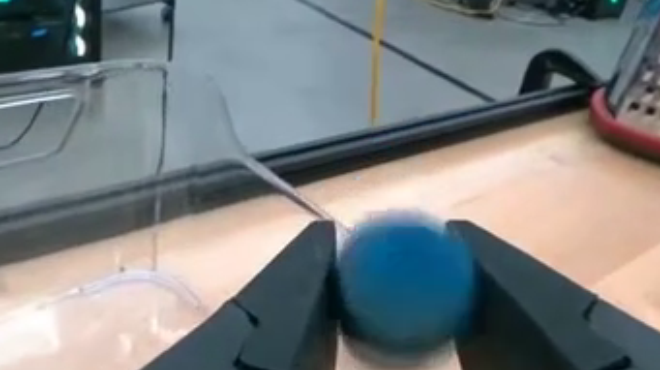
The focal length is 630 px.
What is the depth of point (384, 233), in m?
0.089
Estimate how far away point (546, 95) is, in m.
0.594
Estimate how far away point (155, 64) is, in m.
0.273
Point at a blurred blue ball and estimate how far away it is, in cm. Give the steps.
Pixel: (405, 285)
Edges: (337, 281), (475, 281)
Size in the image = 475 - 337 = 138 px
Physical size: about 1.9 cm
Depth = focal length * physical size / size in the image = 630 * 1.9 / 138 = 8.7 cm
